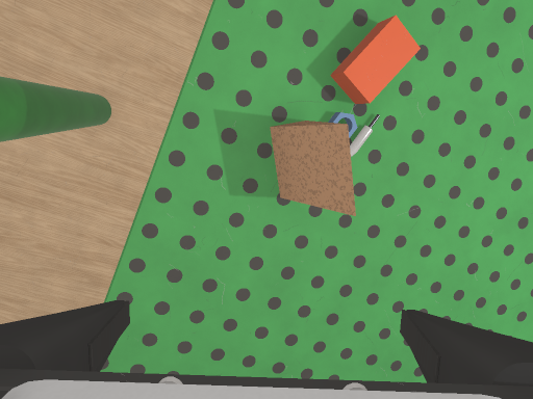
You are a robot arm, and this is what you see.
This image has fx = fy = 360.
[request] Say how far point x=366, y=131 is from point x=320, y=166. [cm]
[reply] ~10 cm
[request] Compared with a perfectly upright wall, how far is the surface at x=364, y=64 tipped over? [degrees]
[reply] ~90 degrees
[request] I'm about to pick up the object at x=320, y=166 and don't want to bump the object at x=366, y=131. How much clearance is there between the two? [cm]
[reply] ~4 cm
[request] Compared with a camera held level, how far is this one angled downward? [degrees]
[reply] ~71 degrees
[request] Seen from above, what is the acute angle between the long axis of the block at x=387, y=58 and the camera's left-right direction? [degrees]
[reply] ~46 degrees
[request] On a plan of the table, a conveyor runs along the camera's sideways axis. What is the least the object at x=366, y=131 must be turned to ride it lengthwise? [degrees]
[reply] ~53 degrees
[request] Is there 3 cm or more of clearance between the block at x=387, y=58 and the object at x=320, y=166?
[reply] Yes
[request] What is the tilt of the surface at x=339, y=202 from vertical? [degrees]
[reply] ~21 degrees
